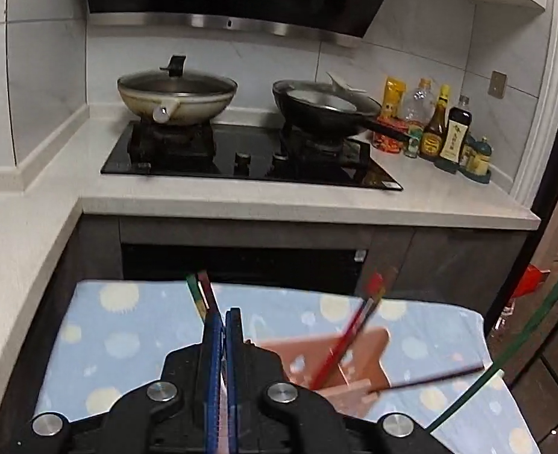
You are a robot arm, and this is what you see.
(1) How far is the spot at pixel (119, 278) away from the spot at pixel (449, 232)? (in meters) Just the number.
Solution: 0.86
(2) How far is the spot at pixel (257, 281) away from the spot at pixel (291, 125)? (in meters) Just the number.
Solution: 0.48
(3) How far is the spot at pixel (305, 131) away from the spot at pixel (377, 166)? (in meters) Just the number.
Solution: 0.24
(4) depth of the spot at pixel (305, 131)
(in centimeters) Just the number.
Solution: 102
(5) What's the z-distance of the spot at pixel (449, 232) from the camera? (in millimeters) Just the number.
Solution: 942
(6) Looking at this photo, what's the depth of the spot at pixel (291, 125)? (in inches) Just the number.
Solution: 42
